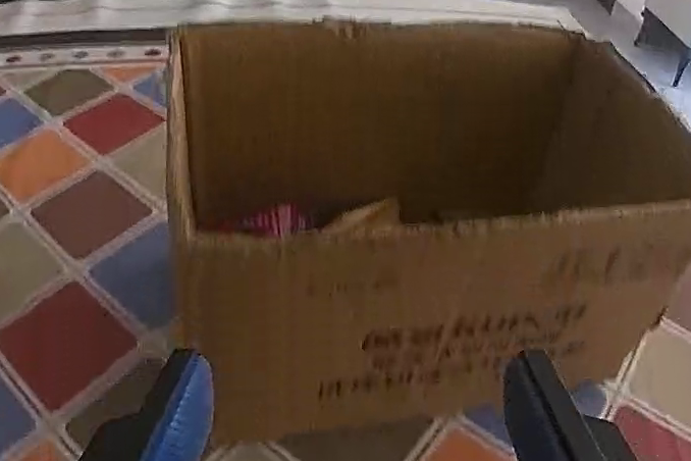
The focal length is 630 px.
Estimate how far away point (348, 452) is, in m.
0.296
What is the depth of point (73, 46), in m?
0.572
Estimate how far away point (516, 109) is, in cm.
36.5
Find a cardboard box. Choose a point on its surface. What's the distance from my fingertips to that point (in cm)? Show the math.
Where the fingertips would meet: pixel (356, 366), depth ≈ 13.1 cm
Cardboard box: pixel (554, 196), depth ≈ 39.0 cm
Ahead = object depth − fingertip depth = 39.0 − 13.1 = 25.9 cm
Right of the fingertips ≈ 12.7 cm
Down from the fingertips ≈ -3.9 cm
Distance = √(ahead² + right² + down²) = √(25.9² + 12.7² + (-3.9)²) = 29.1 cm
